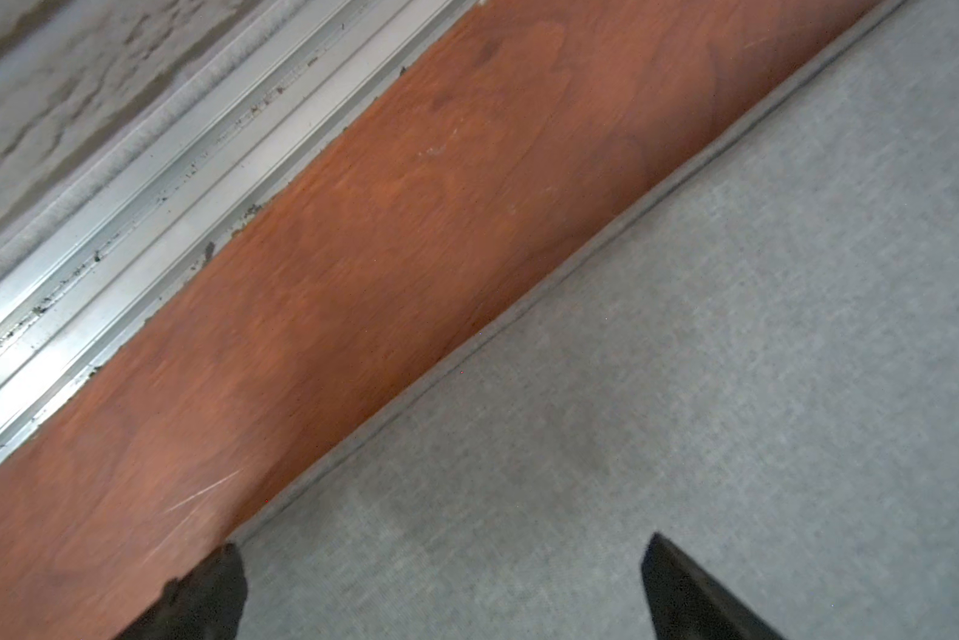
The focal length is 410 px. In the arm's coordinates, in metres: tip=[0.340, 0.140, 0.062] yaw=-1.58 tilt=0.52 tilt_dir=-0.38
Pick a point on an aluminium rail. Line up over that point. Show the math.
Aluminium rail: at (61, 262)
Spot straight below the gripper: (436, 509)
Offset right in the picture ≈ -0.122 m
Offset up in the picture ≈ 0.069 m
Picture right, in the arm's axes = (cos(yaw), sin(yaw)) = (cos(-1.58), sin(-1.58)) = (-0.009, -1.000)
Picture up, in the arm's axes = (-sin(yaw), cos(yaw)) = (1.000, -0.009)
Move = offset right × picture right + offset up × picture up = -0.122 × (-0.009, -1.000) + 0.069 × (1.000, -0.009) = (0.070, 0.121) m
New position = tip + move = (0.340, 0.140) + (0.070, 0.121) = (0.410, 0.261) m
Distance to move = √(0.070² + 0.121²) = 0.140 m
Already lined up (within 0.02 m)? 0.140 ≥ 0.02, so no
